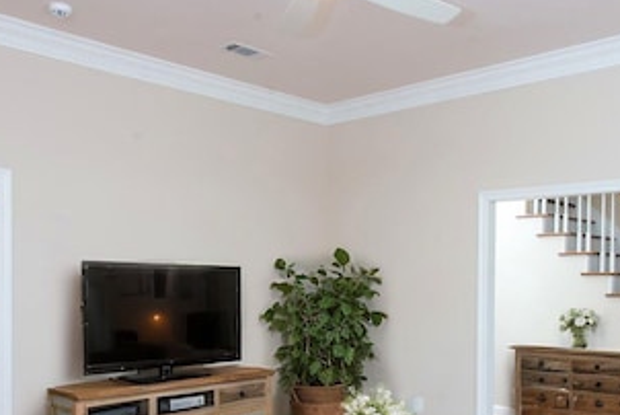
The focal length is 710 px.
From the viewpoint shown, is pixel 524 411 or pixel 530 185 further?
pixel 524 411

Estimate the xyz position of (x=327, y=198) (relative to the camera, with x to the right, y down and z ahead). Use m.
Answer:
(0.17, -0.07, 6.47)

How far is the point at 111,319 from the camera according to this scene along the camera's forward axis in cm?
481

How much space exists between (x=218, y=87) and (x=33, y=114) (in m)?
1.41

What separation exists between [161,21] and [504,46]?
215 cm

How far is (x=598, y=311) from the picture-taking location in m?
6.19

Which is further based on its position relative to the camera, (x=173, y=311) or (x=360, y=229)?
(x=360, y=229)

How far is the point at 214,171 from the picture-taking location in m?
5.71

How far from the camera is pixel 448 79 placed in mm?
5445

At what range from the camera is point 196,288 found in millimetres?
5274

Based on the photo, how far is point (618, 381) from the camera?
561cm

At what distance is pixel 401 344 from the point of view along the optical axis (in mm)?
5732

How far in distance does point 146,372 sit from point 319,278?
169 centimetres

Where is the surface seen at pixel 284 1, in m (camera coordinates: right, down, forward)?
(-0.12, -1.13, 4.13)

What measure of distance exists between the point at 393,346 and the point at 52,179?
9.26 ft

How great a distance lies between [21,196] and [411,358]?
120 inches

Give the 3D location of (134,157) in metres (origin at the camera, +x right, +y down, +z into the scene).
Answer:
(-1.21, -0.33, 5.26)

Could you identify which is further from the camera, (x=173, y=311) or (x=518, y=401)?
(x=518, y=401)

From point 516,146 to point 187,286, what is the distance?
2.57 m

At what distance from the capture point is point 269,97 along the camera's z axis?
6045 mm

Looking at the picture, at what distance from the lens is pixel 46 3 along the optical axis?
4343mm
